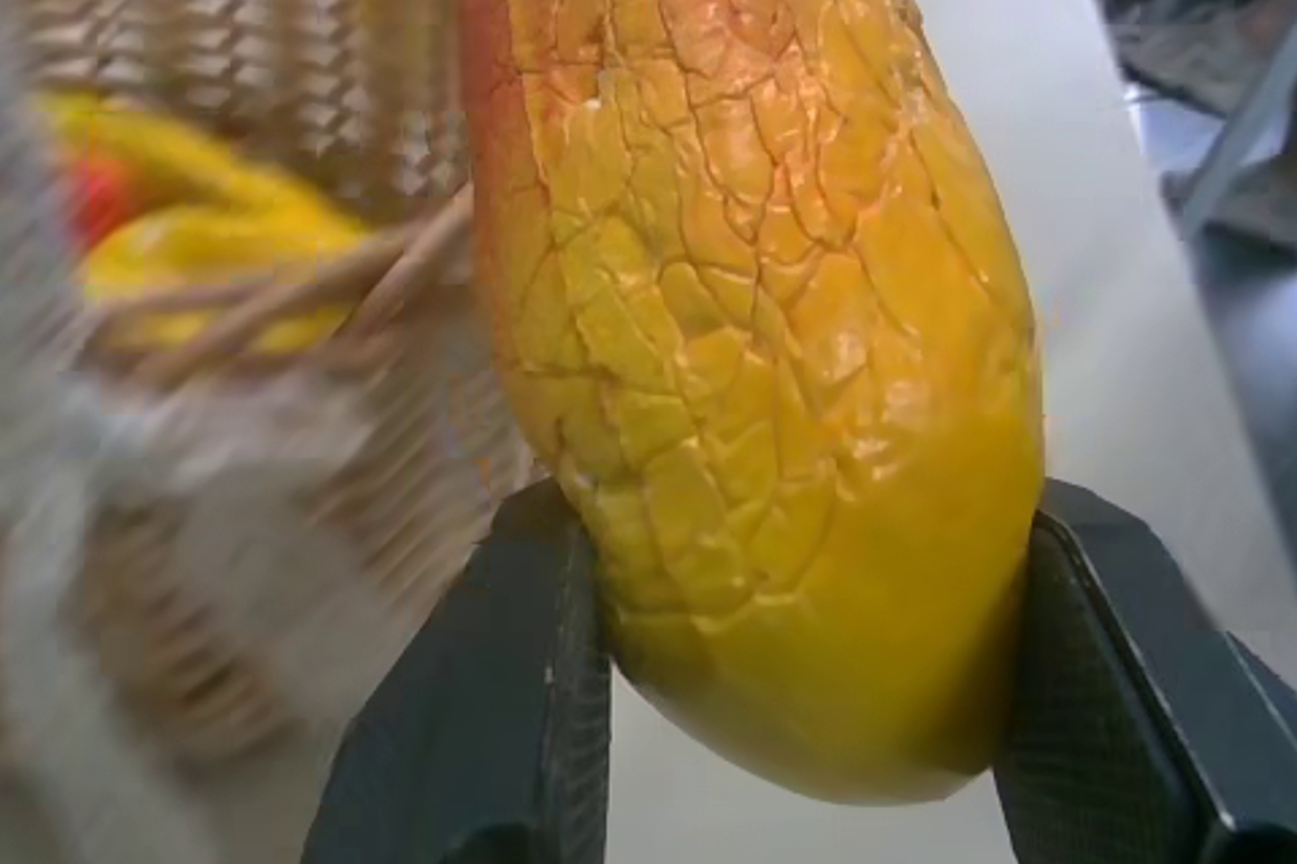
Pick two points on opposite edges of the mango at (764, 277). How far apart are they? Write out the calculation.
True size ≈ 4.1 cm
Endpoints: (480, 296), (1017, 262)
Size in the image = √((1017 - 480)² + (296 - 262)²) = 538 px
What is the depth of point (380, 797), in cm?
6.2
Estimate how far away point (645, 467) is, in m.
0.074
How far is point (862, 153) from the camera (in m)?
0.076
